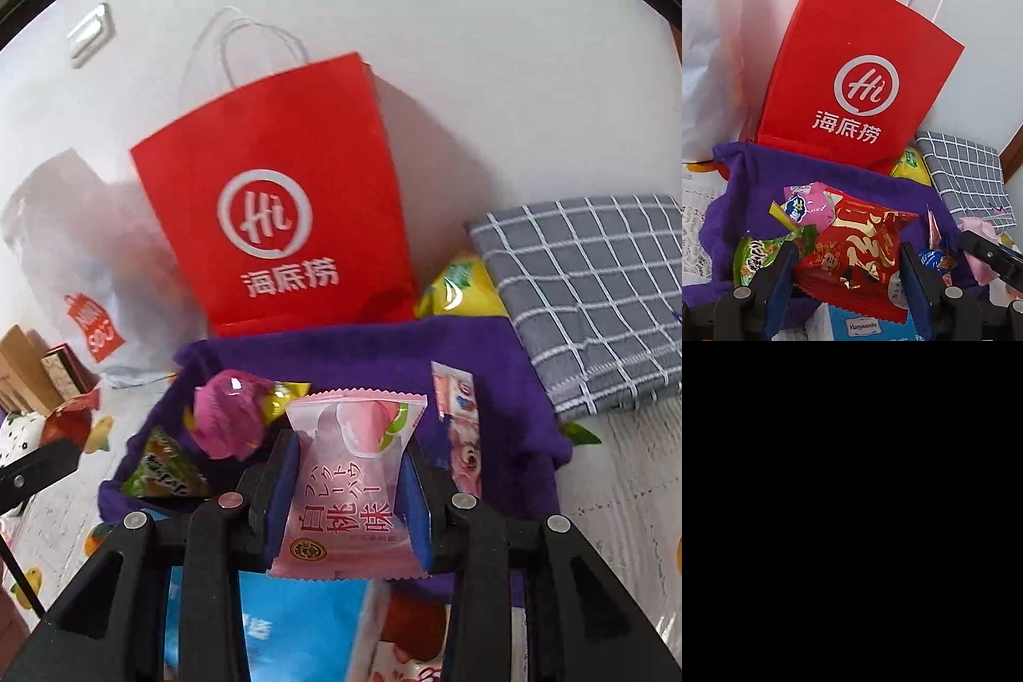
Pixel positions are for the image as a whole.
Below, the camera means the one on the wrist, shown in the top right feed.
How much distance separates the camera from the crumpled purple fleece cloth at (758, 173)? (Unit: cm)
29.1
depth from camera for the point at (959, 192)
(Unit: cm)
43.3
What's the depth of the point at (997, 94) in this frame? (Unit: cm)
49.0
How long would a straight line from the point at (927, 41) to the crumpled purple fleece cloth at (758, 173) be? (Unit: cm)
27.7
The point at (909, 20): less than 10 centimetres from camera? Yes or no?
No
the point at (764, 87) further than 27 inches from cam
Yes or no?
No
